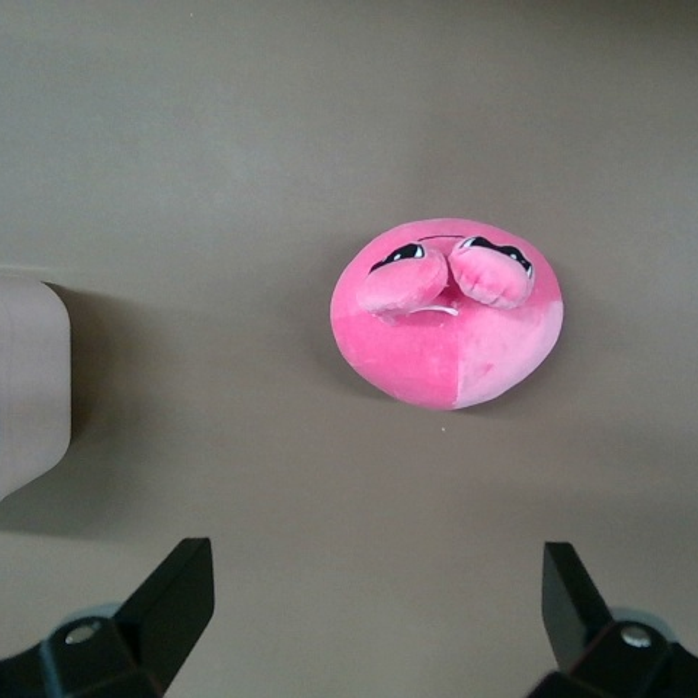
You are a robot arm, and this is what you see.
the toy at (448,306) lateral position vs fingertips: Right: 3.2 cm
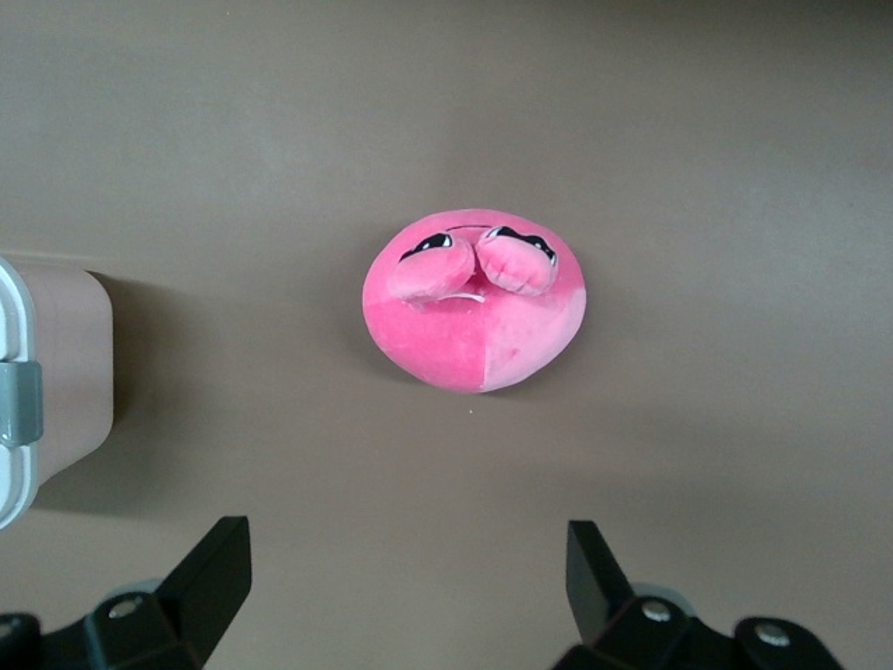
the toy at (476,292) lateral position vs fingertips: Right: 3.2 cm
